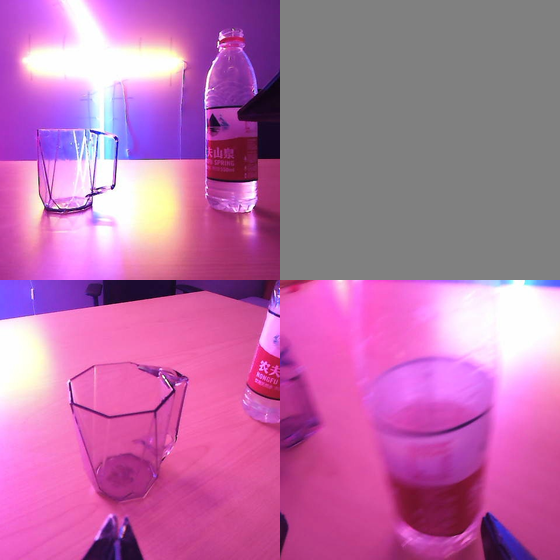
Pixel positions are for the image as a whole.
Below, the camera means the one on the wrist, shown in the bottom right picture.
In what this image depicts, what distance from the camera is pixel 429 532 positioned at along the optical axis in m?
0.169

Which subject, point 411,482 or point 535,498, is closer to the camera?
point 411,482

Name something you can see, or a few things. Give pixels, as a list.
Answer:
- bottle [433,449]

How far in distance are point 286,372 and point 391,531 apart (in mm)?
174

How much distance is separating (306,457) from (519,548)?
25.9cm

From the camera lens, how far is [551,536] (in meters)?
0.202

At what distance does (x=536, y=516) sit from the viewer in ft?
0.702

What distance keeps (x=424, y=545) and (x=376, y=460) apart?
10.8cm

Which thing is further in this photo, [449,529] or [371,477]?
[371,477]

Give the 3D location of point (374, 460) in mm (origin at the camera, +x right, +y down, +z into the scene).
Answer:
(-47, 42, 273)

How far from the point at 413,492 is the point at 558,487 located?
0.149 m

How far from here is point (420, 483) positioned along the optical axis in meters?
0.138

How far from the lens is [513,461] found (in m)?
0.256

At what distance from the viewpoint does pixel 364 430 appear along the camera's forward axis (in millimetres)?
309

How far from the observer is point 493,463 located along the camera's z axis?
0.257m

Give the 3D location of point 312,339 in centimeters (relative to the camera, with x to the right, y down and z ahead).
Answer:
(-21.5, -16.1, 52.6)

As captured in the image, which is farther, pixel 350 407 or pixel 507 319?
pixel 507 319

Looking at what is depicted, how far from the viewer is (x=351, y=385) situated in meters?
0.386
